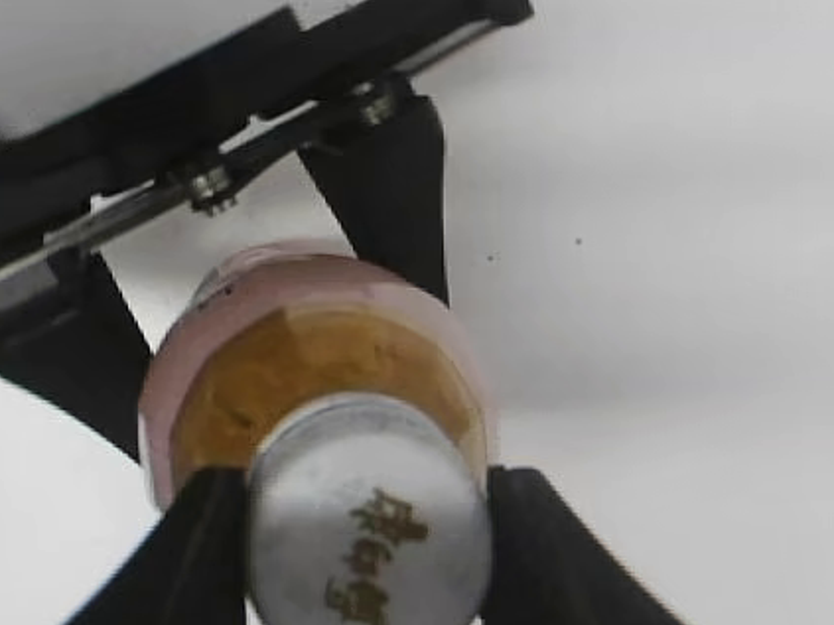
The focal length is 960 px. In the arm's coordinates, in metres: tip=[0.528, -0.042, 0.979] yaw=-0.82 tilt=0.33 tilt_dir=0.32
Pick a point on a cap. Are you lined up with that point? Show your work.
Cap: pixel (369, 562)
Going straight down, the gripper lands at: (369, 543)
Offset right in the image ≈ -0.004 m
Offset up in the image ≈ 0.006 m
Image right, in the arm's axes = (cos(yaw), sin(yaw)) = (cos(-0.82), sin(-0.82)) = (0.682, -0.731)
Image up, in the arm's axes = (-sin(yaw), cos(yaw)) = (0.731, 0.682)
Move = offset right · image right + offset up · image up = -0.004 · (0.682, -0.731) + 0.006 · (0.731, 0.682) = (0.002, 0.007) m
New position = tip + move = (0.528, -0.042) + (0.002, 0.007) = (0.530, -0.035) m
Distance to move = √(0.002² + 0.007²) = 0.007 m
Lined up (within 0.02 m)? 0.007 < 0.02, so yes
